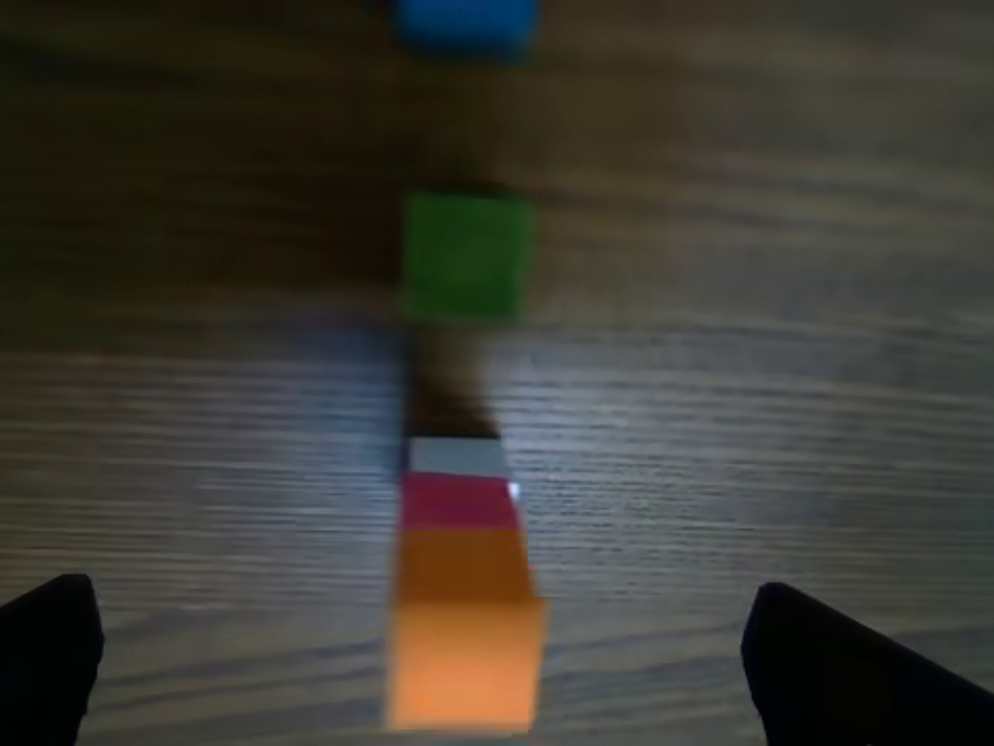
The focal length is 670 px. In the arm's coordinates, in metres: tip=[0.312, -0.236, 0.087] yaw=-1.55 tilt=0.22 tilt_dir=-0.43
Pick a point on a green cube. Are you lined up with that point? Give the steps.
Green cube: pixel (466, 253)
Spot straight below the gripper: (410, 523)
Gap right in the picture ≈ 0.013 m
Gap up in the picture ≈ 0.047 m
Picture right, in the arm's axes = (cos(yaw), sin(yaw)) = (cos(-1.55), sin(-1.55)) = (0.021, -1.000)
Picture up, in the arm's axes = (-sin(yaw), cos(yaw)) = (1.000, 0.021)
Move = gap right × picture right + gap up × picture up = 0.013 × (0.021, -1.000) + 0.047 × (1.000, 0.021) = (0.047, -0.012) m
New position = tip + move = (0.312, -0.236) + (0.047, -0.012) = (0.359, -0.248) m
Length of the move = √(0.047² + (-0.012)²) = 0.049 m
Lined up (within 0.02 m)? 0.049 ≥ 0.02, so no
